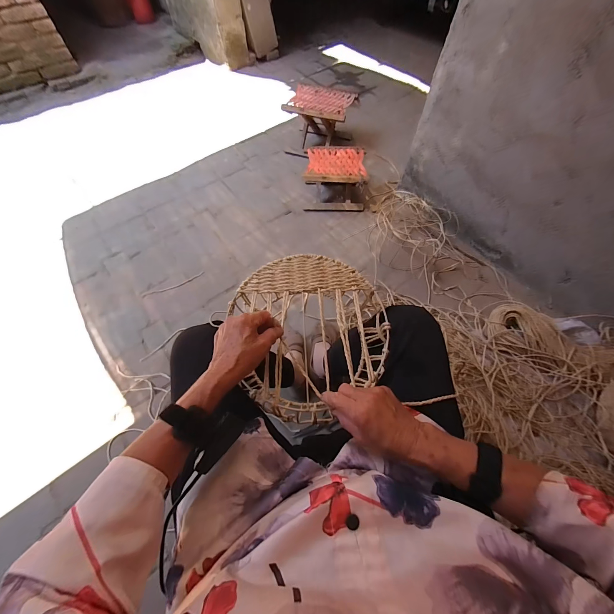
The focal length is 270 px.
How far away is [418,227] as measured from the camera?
1.283 m

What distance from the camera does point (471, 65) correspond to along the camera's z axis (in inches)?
33.54

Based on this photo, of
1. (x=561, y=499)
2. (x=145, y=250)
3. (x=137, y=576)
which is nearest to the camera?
(x=137, y=576)

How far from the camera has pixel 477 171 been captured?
102.1 cm

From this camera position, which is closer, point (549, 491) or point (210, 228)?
point (549, 491)

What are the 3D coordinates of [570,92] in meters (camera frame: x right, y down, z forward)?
(0.694, -0.564, 0.715)

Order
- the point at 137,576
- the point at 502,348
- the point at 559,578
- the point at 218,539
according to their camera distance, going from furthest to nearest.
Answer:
the point at 502,348 → the point at 218,539 → the point at 137,576 → the point at 559,578

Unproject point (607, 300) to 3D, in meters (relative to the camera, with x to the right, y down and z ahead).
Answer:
(1.028, -0.021, 0.929)

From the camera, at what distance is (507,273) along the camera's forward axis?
1.148 metres

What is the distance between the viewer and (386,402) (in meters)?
0.352

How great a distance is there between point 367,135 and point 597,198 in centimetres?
120.5

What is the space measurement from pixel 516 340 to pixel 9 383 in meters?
1.871

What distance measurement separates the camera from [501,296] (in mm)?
1105

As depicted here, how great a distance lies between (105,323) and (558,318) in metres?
1.713

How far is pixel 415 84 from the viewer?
2039 mm

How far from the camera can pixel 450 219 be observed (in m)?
1.148

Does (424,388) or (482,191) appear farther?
(482,191)

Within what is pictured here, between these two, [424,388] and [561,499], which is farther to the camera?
[424,388]

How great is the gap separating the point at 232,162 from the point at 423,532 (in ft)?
5.581

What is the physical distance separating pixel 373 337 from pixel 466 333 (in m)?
0.606

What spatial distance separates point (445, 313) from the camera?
1046mm

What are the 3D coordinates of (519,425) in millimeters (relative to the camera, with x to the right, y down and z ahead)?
(659, 367, 841)

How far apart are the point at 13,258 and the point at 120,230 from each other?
1.982ft
